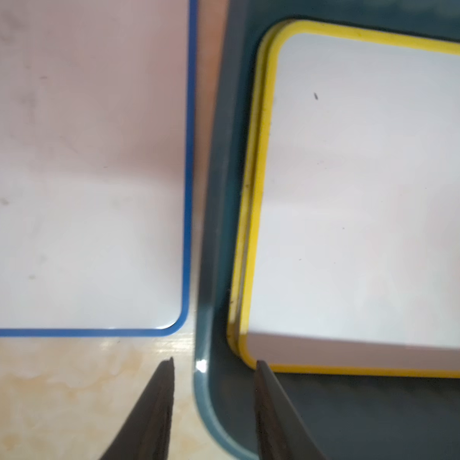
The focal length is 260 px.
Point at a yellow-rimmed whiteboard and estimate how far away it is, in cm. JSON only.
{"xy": [416, 262], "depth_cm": 18.3}
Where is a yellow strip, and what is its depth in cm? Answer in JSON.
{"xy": [296, 27], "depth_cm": 15.4}
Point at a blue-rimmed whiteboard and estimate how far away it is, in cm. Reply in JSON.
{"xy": [23, 139], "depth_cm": 16.4}
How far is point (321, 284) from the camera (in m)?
0.181
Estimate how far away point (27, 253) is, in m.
0.175
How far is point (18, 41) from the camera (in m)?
0.156
